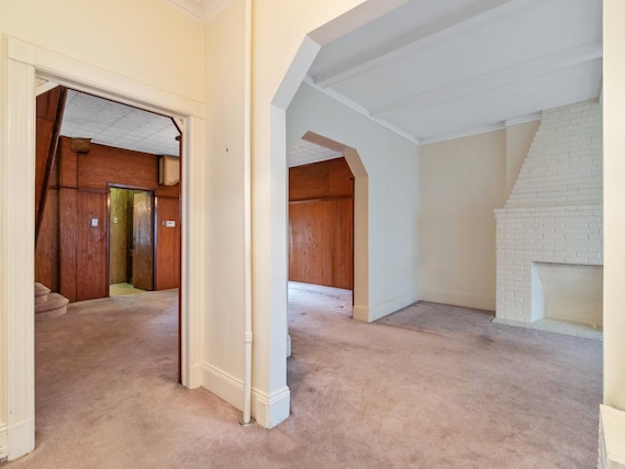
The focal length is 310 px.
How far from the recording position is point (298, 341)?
355 centimetres

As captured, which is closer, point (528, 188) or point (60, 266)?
point (528, 188)

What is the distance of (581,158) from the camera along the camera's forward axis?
404cm

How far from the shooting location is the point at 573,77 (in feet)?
11.1

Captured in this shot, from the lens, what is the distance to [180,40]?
2.33m

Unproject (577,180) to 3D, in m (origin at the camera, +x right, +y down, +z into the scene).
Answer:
(3.39, -0.69, 4.07)

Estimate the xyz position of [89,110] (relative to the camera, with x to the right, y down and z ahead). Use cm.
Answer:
(-297, -165, 401)

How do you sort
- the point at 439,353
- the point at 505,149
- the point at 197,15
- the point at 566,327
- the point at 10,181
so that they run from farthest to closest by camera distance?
the point at 505,149 → the point at 566,327 → the point at 439,353 → the point at 197,15 → the point at 10,181

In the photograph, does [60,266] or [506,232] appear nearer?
[506,232]

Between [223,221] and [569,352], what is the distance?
3.73m

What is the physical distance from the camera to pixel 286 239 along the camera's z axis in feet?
7.17

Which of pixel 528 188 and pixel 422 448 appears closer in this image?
pixel 422 448

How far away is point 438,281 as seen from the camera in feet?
17.9

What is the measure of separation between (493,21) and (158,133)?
470 cm

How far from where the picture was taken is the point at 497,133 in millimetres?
4904

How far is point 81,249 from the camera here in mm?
5503

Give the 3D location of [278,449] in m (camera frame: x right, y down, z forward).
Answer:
(-0.19, 1.21, 1.72)

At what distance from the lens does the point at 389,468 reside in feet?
5.32

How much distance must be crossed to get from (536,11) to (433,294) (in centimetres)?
417

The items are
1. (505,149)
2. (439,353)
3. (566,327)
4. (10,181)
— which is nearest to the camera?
(10,181)

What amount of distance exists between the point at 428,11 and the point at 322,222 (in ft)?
16.2

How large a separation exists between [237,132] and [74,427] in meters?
2.16

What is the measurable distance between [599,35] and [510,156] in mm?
2189
